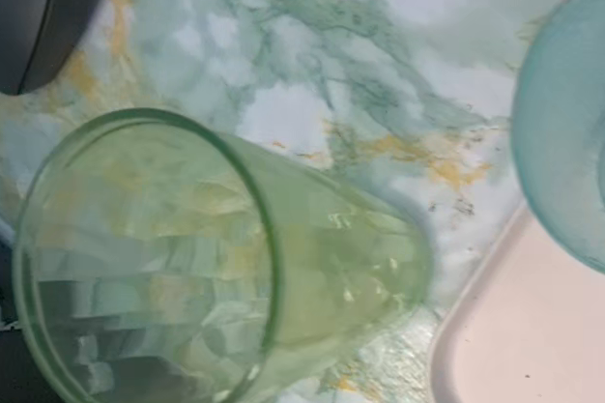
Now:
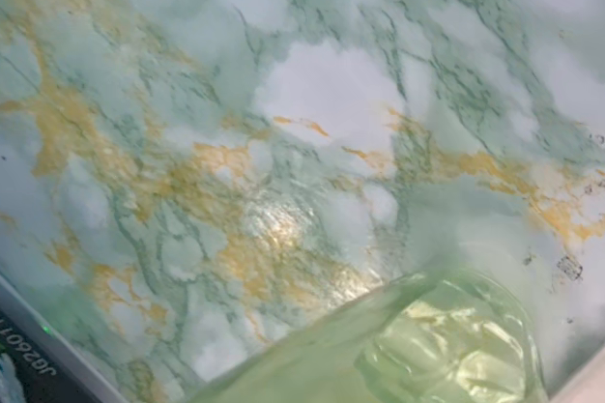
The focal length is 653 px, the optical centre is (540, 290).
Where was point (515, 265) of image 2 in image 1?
[423, 213]
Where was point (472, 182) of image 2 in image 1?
[384, 158]
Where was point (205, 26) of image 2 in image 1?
[202, 92]
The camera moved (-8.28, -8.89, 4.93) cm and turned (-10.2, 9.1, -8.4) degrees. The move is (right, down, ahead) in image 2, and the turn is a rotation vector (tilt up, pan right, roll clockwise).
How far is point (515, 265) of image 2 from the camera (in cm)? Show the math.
Same point in image 1: (423, 213)
Lens distortion: small
Corrected for the turn = (423, 213) rotated by (10.2, -9.1, 8.4) degrees = (327, 59)
Disparity in y = 59 - 265 = -206 px
Pixels from centre = 59 - 290 = -231 px
Depth = (focal length · move down - pixels from centre · move ahead) / disparity = (653 · (-8.89) - (-231) · 4.93) / (-206) = (-5805.17 - (-1138.83)) / (-206) = -4666.34 / (-206) = 22.7 cm
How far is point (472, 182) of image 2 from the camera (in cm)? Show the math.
Same point in image 1: (384, 158)
Lens distortion: small, but non-square pixels can throw off triangulation
Depth ≈ 22.8 cm
